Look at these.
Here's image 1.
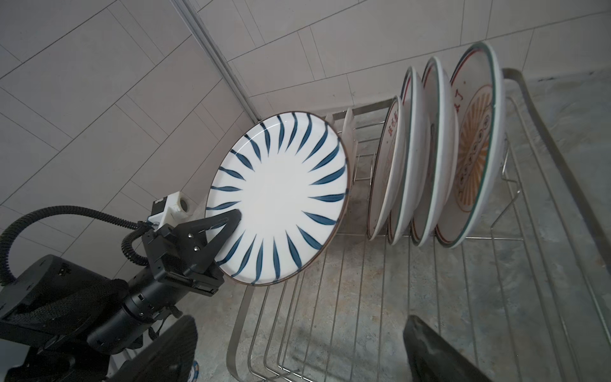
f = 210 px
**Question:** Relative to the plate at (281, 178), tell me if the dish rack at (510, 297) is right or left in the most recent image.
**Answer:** Right

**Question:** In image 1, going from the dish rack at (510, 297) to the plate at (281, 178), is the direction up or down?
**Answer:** Up

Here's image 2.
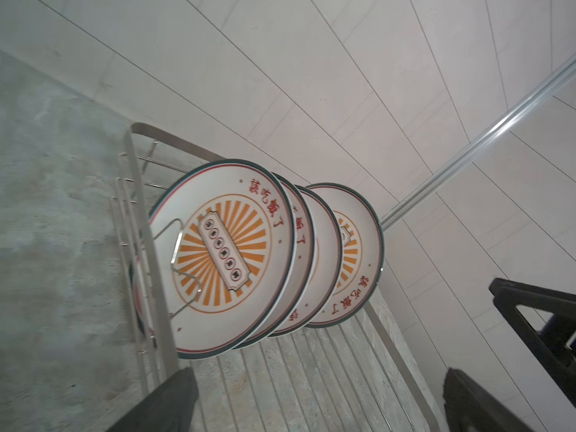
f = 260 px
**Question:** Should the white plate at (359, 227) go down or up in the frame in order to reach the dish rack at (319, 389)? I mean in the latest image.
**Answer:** Down

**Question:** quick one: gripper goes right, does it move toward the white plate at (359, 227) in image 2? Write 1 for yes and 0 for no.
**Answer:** 1

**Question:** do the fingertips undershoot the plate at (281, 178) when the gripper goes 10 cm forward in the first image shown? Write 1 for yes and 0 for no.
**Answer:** 1

